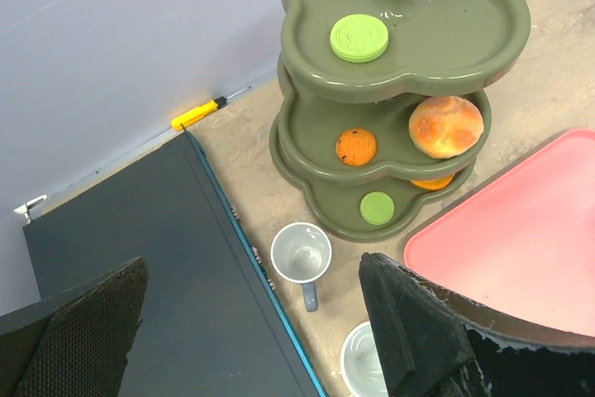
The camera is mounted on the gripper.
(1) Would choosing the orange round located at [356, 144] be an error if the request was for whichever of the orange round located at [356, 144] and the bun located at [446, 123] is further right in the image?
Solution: yes
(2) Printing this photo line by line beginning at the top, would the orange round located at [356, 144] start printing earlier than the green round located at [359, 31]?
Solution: no
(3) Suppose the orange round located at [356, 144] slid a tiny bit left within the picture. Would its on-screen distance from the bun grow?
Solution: yes
